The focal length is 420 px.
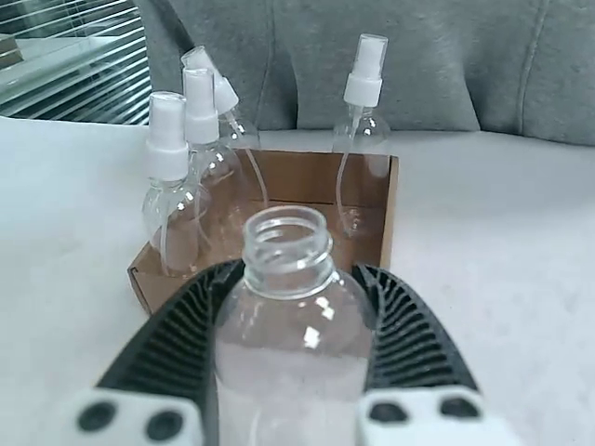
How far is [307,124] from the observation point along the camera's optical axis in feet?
1.468

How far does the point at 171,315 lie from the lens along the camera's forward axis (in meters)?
0.100

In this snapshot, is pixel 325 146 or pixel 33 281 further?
pixel 325 146

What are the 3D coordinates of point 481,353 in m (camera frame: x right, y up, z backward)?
(0.105, -0.077, -0.249)

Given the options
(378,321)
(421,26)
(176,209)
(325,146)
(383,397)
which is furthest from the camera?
(325,146)

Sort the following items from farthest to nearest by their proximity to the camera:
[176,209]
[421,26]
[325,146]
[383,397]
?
[325,146] > [421,26] > [176,209] > [383,397]

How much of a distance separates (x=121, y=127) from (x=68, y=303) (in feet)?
1.085

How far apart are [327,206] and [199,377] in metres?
0.286

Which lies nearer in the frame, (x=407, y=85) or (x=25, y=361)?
(x=25, y=361)

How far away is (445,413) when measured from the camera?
74 millimetres

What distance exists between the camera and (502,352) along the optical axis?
0.249 meters

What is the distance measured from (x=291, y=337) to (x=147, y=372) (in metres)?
0.038

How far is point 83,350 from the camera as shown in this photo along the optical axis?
27.4cm

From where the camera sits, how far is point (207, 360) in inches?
3.63

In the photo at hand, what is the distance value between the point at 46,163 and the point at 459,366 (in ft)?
1.799

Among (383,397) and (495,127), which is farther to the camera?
(495,127)

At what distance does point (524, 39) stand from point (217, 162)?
24.0 centimetres

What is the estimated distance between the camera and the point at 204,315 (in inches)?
4.06

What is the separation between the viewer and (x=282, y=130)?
1.676 ft

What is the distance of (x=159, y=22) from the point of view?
422 mm

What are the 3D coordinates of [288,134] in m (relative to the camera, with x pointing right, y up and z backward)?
(-0.019, 0.107, -0.502)

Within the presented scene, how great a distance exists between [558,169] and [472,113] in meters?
0.100

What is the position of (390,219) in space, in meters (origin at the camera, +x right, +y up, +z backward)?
(0.057, 0.002, -0.277)
